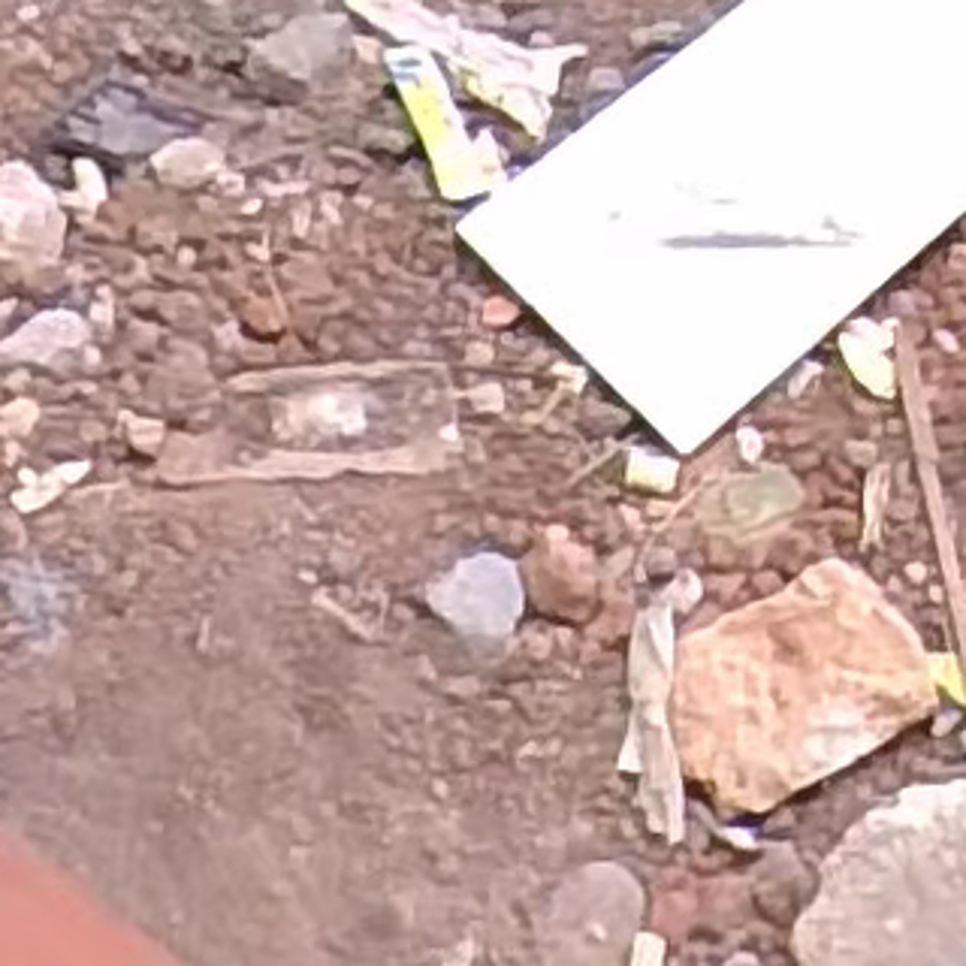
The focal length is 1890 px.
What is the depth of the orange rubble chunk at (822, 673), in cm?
49.5
